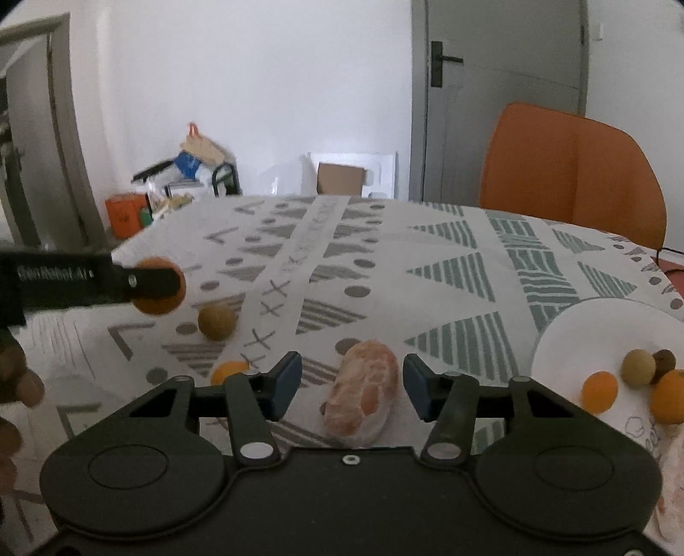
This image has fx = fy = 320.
**What's the range from the camera to the white plate seen at (599, 317)? No need to be exact. Write numbers in words.**
seventeen centimetres

**What's the range from the camera to the peeled citrus seen at (362, 392)? No need to be exact. Write numbers in words.**
sixteen centimetres

**What's the range from the camera to the small brownish fruit seen at (217, 321)? No need to be exact. Write numbers in words.**
twenty-one centimetres

**What's the range from the camera to the spot at pixel (211, 278)? No need to be exact. Write numbers in words.**
twenty-seven centimetres

**What's the range from the camera to the orange chair seen at (573, 171)? No need to be exact. Write numbers in words.**
fifty-three centimetres

**What's the range from the camera to the spot at pixel (200, 226)? No need to be exact. Write numbers in words.**
thirty-eight centimetres

**What's the depth of the spot at pixel (454, 346) in this frame? No need to be exact. Write numbers in words.**
twenty centimetres

**I want to know how far the spot at pixel (350, 107) is from the camera. No need to be exact. Write numbers in words.**
one hundred forty centimetres

